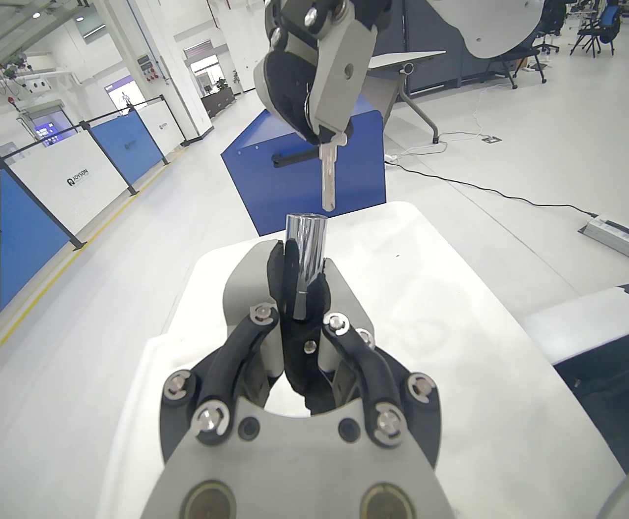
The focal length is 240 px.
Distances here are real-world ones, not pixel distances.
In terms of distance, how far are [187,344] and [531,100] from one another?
4.025m

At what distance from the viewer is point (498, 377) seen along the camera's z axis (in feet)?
0.896

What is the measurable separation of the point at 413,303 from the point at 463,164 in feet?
6.684

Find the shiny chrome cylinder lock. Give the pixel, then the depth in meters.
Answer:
[305, 235], 0.106 meters

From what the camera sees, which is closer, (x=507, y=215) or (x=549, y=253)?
(x=549, y=253)

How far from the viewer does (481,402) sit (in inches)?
10.23

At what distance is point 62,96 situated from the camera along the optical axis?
403.4 cm

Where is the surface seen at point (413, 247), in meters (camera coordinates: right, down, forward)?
(0.230, -0.033, 0.476)

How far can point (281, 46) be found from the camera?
0.371 feet

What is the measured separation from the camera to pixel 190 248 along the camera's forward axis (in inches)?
77.27

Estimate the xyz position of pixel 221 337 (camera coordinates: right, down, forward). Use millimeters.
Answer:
(-135, 125, 398)

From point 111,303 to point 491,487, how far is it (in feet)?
7.165

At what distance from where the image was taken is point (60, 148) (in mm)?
2687

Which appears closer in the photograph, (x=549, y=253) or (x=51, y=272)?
(x=549, y=253)

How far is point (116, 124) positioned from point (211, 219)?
3141 millimetres

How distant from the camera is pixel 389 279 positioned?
432 mm

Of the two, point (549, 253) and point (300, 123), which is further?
point (549, 253)

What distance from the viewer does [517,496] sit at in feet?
0.623
